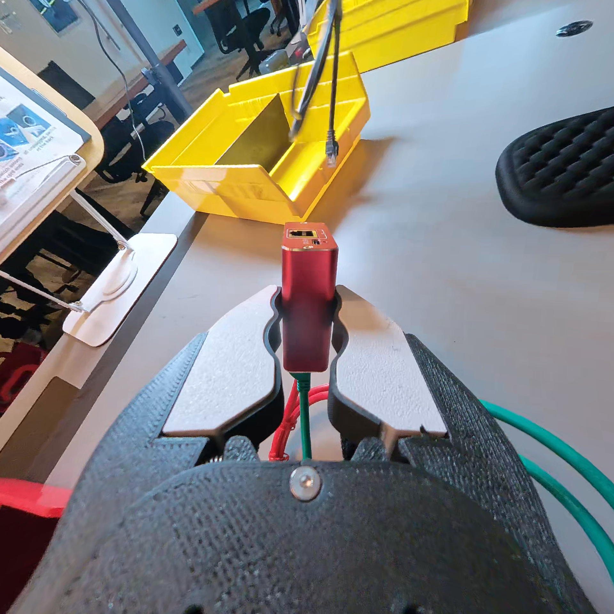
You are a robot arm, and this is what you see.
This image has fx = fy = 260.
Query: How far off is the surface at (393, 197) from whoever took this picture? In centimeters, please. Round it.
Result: 31 cm
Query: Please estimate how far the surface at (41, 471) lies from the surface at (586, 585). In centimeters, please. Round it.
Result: 50 cm
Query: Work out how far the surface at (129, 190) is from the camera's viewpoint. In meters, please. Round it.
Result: 2.92 m
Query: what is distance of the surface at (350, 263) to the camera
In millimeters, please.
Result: 290 mm
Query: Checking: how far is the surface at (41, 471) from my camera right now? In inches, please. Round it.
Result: 12 in
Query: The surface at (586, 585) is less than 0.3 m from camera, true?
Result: yes
